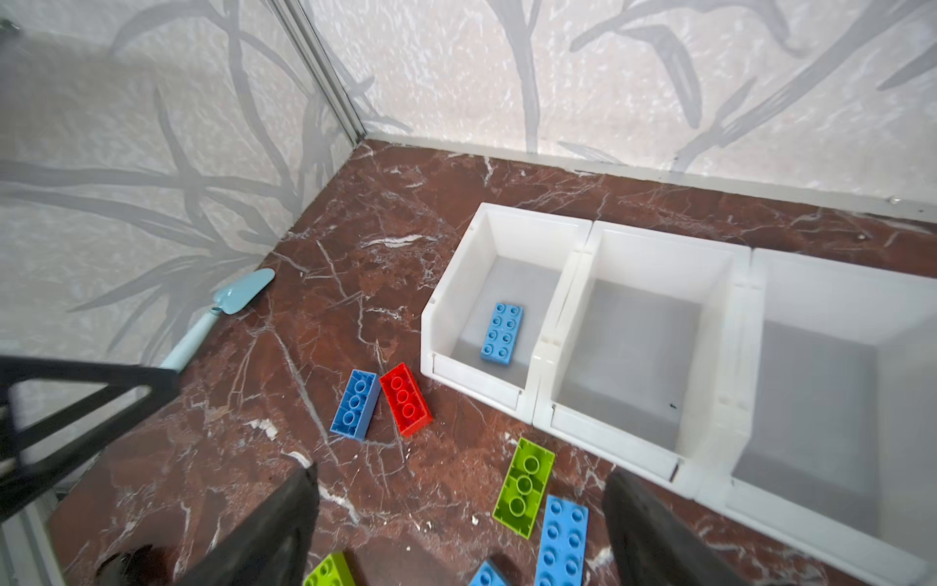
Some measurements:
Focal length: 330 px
If the blue lego near (359, 399) tows the green brick near (532, 462) behind it, which way is the pair heading in the image, right or left?

left

An arrow drawn on the photo from the blue lego near (359, 399) to the green brick near (532, 462) points which way horizontally, right or left?

right

